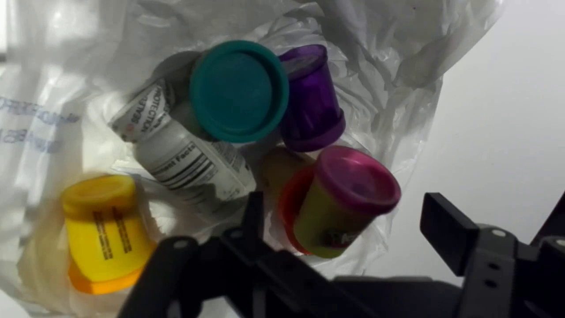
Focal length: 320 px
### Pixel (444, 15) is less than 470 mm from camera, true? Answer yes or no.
yes

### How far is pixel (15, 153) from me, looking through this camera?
144 mm

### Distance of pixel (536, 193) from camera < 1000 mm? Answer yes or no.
yes

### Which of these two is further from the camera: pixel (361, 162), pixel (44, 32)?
pixel (361, 162)

